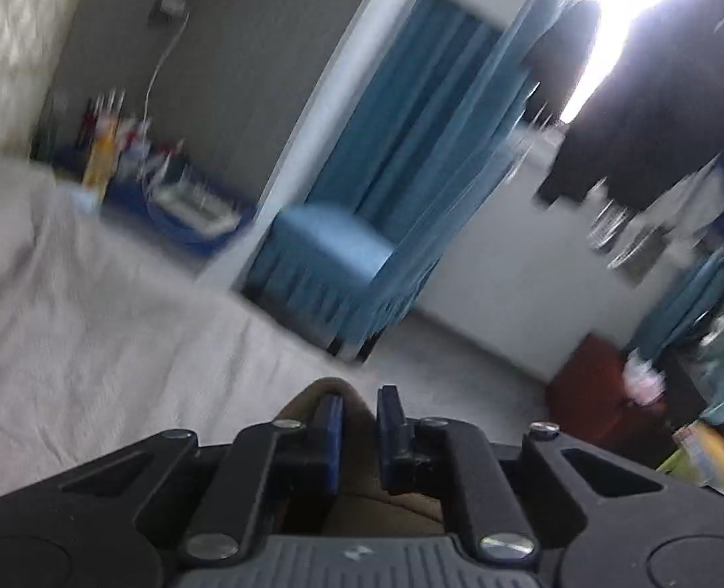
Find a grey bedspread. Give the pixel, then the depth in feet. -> (x=27, y=343), 1.6 feet
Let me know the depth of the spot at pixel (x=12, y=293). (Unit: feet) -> 1.6 feet
